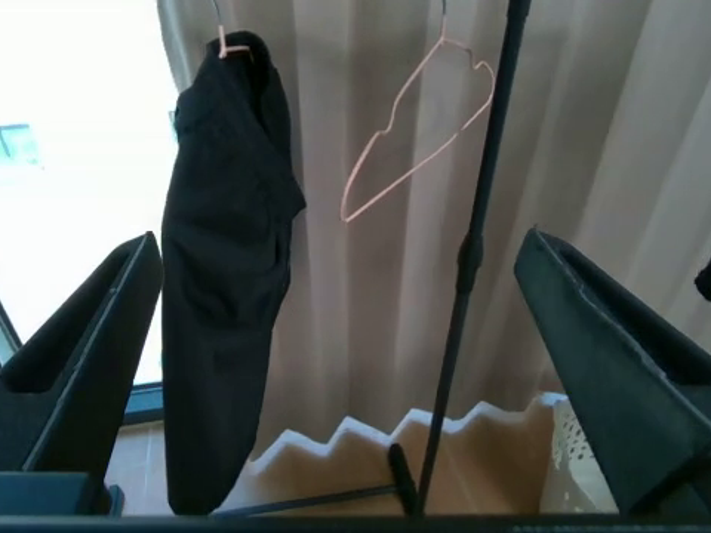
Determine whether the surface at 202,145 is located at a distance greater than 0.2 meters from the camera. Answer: yes
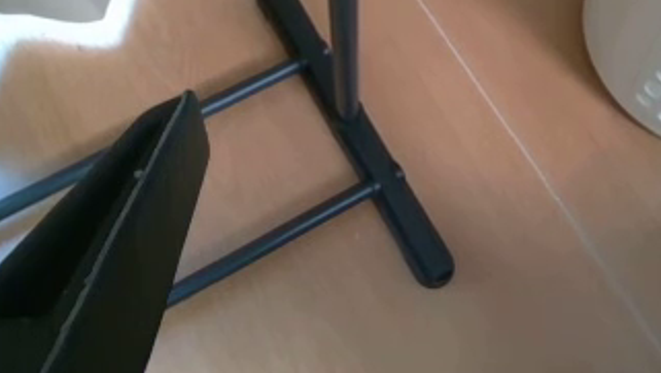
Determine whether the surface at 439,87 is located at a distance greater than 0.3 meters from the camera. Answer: yes
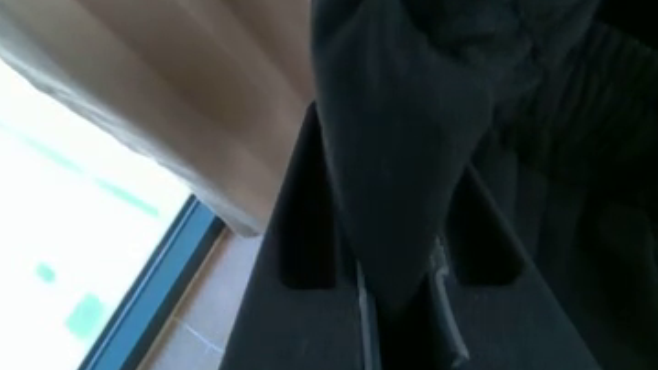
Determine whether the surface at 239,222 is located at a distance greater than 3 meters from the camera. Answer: no
